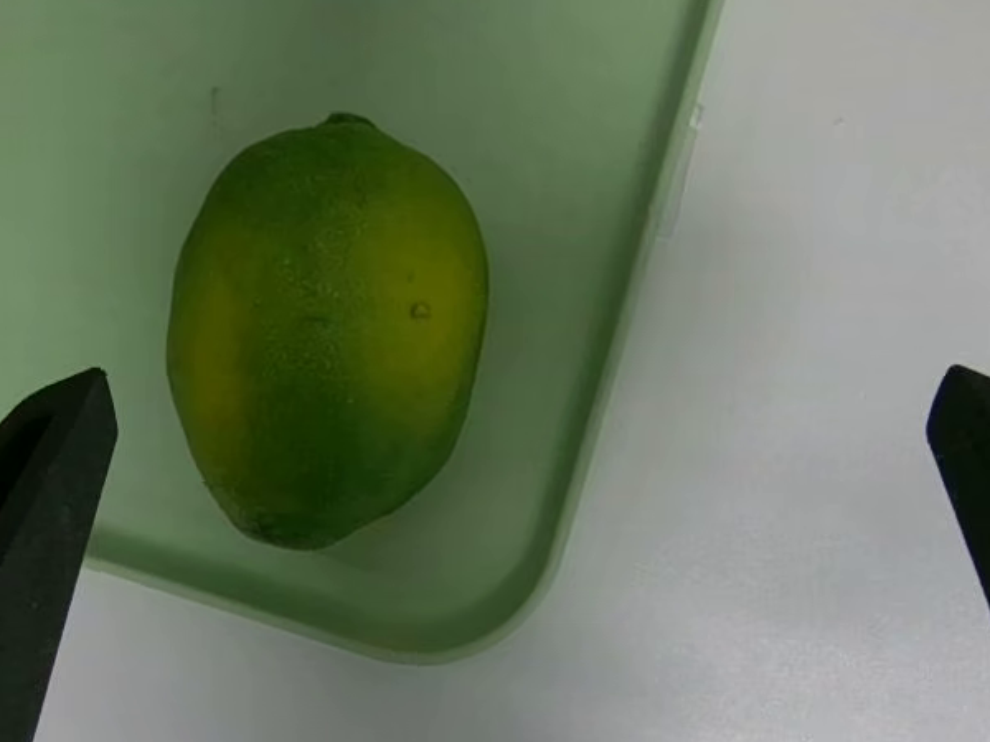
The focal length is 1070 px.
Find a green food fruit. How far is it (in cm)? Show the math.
Location: (327, 325)
Edge pixels: (281, 547), (367, 118)
Size in the image = sqrt((367 - 281)^2 + (547 - 118)^2) = 438 px
Physical size: about 8.3 cm
Distance = focal length * physical size / size in the image = 1070 * 8.3 / 438 = 20.3 cm
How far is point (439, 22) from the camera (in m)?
0.24
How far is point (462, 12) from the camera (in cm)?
24.4
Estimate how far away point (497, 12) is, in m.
0.24
